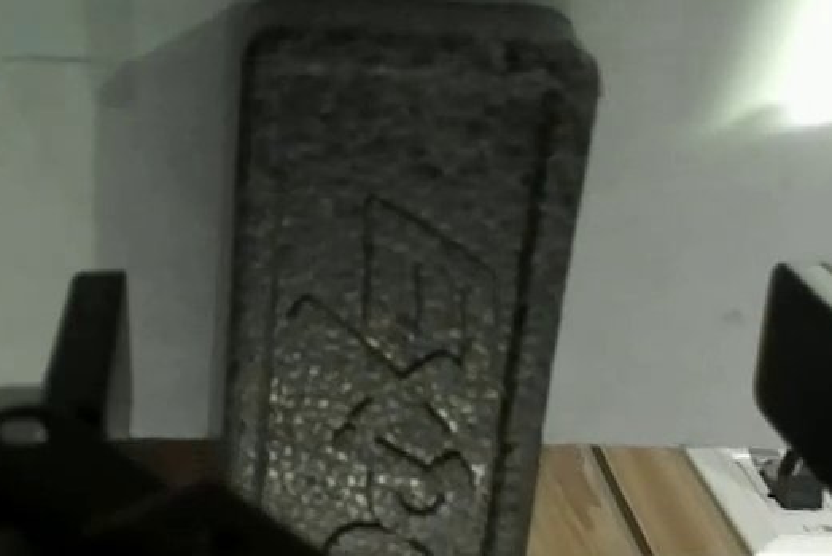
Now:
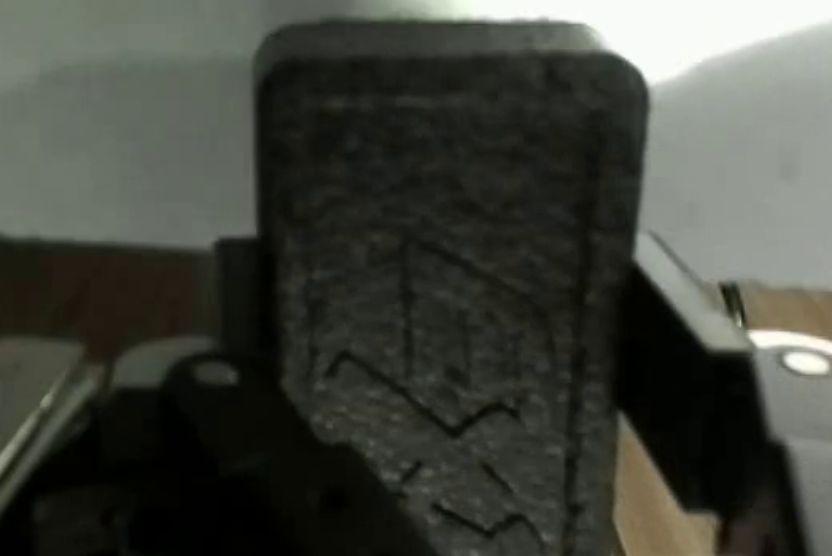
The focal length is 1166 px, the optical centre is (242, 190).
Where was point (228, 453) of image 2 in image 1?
on the gripper
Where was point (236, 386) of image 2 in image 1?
on the gripper
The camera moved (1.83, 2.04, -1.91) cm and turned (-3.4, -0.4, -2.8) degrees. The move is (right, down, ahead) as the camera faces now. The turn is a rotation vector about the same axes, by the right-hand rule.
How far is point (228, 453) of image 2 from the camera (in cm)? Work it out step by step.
Same point in image 1: it moves with the camera, so can't triangulate
Depth ≈ 10.4 cm
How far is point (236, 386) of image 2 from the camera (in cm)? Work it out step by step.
Same point in image 1: it moves with the camera, so can't triangulate
Depth ≈ 12.0 cm
